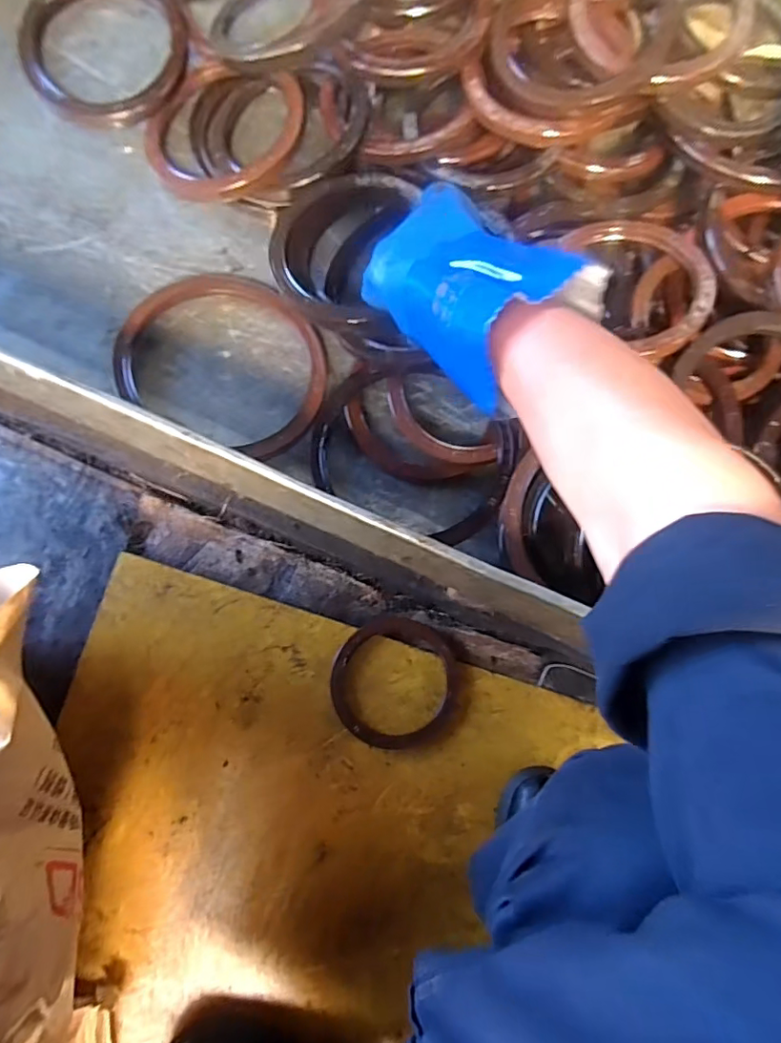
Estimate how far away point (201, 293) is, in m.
0.487
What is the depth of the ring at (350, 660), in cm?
61.4
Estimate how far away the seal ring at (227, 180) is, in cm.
50.7
